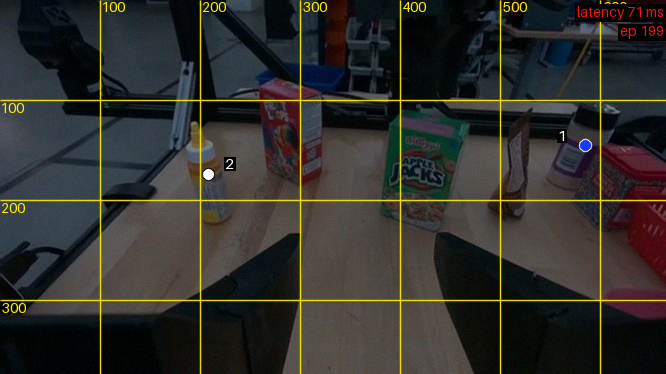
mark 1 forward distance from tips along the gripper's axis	319 millimetres
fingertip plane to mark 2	242 millimetres
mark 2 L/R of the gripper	Left
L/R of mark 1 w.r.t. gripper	Right
